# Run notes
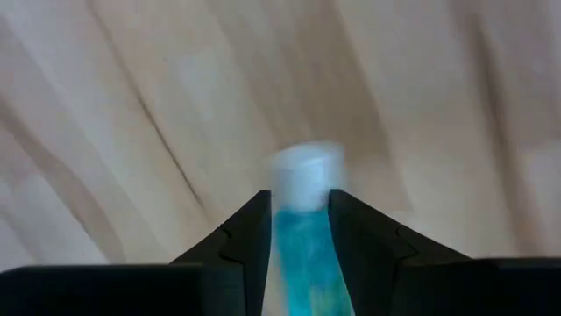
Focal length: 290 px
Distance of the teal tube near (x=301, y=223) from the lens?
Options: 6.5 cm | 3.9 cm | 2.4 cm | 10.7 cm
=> 10.7 cm
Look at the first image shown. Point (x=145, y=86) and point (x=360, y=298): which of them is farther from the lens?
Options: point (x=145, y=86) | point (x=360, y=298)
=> point (x=145, y=86)
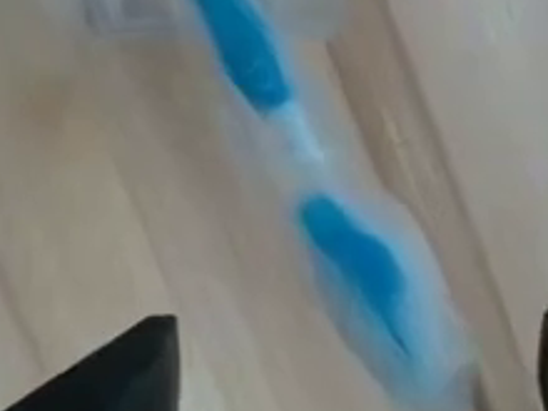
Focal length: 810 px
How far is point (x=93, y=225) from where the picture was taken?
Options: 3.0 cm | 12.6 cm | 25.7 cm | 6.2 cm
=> 25.7 cm
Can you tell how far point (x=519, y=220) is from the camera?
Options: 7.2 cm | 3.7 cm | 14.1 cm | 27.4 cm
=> 27.4 cm
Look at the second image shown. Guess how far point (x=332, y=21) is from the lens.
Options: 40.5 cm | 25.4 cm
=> 25.4 cm
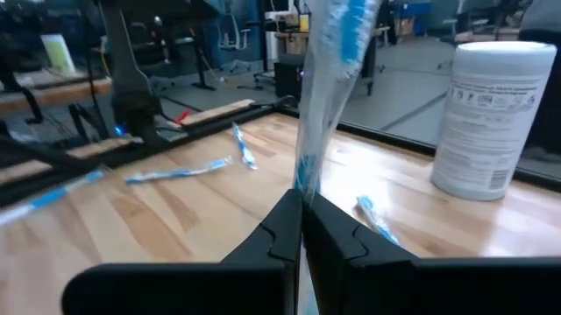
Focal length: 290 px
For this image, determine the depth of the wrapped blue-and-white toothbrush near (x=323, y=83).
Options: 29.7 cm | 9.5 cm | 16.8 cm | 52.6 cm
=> 9.5 cm
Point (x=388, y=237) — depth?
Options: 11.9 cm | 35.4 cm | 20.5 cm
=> 35.4 cm
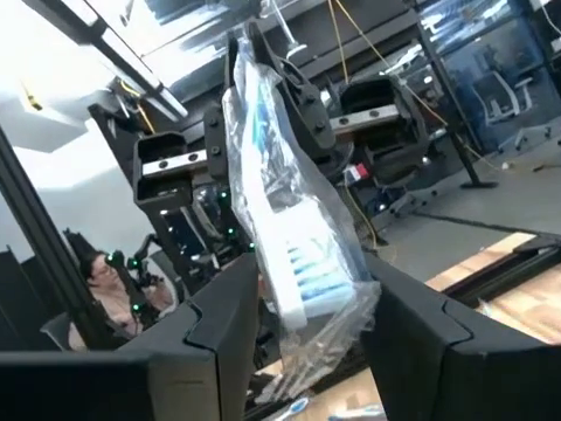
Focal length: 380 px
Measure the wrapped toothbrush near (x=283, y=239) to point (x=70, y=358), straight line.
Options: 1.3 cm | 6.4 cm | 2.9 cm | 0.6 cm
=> 6.4 cm
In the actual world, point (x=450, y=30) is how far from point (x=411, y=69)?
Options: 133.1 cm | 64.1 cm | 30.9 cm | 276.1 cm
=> 64.1 cm
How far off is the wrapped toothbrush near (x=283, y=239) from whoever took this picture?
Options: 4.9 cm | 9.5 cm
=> 9.5 cm
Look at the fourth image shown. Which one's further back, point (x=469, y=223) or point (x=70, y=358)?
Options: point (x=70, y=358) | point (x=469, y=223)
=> point (x=469, y=223)
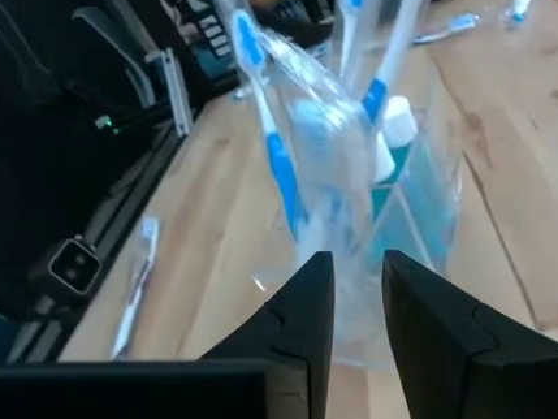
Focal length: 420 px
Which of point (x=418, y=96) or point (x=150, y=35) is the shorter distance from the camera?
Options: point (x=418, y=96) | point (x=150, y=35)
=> point (x=418, y=96)
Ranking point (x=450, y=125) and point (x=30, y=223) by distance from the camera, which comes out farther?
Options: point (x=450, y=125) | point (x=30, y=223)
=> point (x=30, y=223)
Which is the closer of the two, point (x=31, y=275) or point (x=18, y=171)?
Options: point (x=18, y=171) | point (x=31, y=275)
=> point (x=31, y=275)
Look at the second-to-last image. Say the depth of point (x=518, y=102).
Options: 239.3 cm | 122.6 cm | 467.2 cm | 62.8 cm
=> 467.2 cm
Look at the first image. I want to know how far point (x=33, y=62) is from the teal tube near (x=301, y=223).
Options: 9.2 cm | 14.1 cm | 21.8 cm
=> 14.1 cm
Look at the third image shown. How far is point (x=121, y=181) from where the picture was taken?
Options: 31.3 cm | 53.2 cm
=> 53.2 cm
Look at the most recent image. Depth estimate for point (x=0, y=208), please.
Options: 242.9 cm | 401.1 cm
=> 242.9 cm
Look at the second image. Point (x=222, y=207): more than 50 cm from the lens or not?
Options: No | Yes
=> No
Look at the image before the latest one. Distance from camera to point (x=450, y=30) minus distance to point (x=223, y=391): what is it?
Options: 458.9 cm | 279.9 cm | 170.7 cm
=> 458.9 cm
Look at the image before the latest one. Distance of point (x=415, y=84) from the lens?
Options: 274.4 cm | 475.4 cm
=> 475.4 cm
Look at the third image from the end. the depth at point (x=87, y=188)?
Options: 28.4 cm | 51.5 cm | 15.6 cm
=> 51.5 cm
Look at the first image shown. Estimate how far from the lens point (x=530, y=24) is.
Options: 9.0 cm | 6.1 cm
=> 9.0 cm
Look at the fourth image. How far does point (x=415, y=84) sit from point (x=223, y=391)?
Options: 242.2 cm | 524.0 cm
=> 524.0 cm
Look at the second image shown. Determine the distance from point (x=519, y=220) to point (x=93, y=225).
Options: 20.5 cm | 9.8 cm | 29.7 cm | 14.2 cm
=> 14.2 cm
